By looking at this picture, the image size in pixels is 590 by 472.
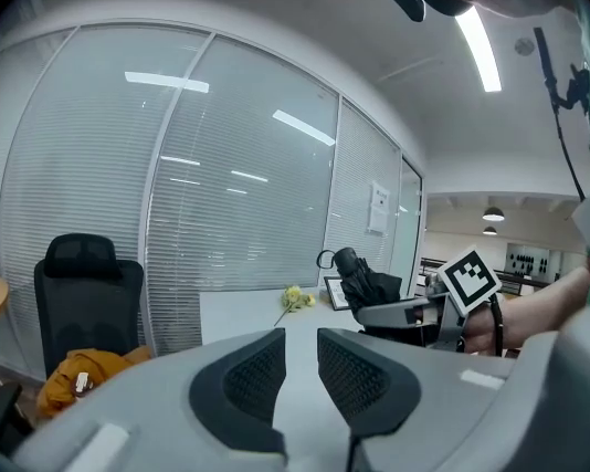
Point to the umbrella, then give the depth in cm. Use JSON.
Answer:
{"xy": [367, 283], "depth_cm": 22.9}

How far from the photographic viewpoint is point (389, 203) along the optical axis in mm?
1724

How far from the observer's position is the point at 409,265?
88.57 inches

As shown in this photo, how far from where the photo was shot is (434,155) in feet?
7.671

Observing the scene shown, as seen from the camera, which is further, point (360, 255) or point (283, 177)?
point (360, 255)

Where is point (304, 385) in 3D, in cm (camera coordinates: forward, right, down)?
(31.4, 2.0, 35.9)

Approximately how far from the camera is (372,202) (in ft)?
5.050

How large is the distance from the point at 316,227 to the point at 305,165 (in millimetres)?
442

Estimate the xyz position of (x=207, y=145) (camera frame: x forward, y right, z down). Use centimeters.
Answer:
(79.6, -47.2, -49.3)

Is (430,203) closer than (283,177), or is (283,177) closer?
(283,177)

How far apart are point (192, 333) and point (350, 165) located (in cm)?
168.1

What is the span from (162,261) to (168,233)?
0.142 metres

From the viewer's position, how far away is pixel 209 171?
32.14 inches

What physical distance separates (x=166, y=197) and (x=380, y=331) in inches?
38.47

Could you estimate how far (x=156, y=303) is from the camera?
691mm

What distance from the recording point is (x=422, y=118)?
2.189m

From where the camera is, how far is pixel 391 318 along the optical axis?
0.175 meters

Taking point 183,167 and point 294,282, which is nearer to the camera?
point 183,167
